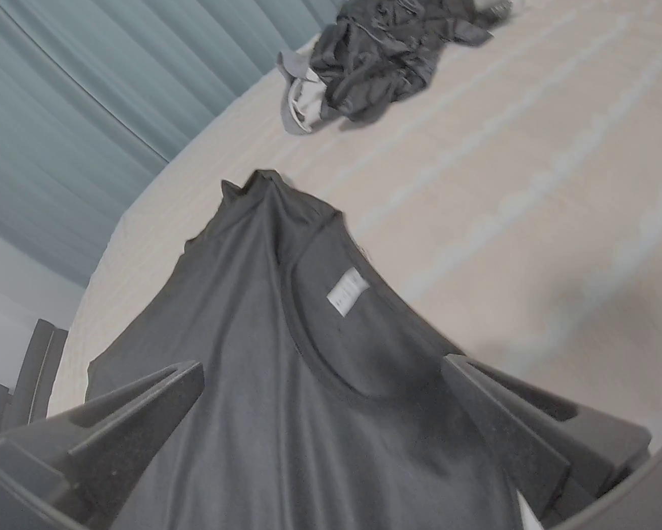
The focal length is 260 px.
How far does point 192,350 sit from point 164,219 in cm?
48.3

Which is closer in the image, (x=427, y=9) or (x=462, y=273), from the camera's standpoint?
(x=462, y=273)

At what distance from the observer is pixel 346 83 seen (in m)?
0.271

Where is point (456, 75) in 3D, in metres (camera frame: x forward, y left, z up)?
(0.255, -0.160, 0.228)

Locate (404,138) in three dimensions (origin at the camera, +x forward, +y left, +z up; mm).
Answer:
(251, -79, 131)

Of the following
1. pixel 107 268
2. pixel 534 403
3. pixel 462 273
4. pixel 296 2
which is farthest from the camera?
pixel 296 2

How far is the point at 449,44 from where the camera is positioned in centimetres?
29.7

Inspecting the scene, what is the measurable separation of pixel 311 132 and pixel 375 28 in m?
0.178

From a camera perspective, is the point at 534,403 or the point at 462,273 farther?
the point at 462,273

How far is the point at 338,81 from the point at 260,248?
22.8 centimetres

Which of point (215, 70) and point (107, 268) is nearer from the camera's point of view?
point (107, 268)

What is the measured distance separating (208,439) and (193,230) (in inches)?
13.85

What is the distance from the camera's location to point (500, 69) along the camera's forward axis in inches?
8.57

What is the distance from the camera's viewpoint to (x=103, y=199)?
54.27 inches

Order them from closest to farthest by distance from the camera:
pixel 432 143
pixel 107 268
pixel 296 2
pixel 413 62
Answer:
pixel 432 143 → pixel 413 62 → pixel 107 268 → pixel 296 2

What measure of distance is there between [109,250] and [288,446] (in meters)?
1.268

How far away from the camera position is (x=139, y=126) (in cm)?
114.7

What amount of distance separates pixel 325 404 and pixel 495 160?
0.220 metres

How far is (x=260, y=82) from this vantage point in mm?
903

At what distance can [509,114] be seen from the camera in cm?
18.9

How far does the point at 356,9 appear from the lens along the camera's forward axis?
27.8 cm

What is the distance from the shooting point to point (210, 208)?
17.23 inches

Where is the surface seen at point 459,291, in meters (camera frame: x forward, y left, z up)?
(0.156, -0.080, -0.018)
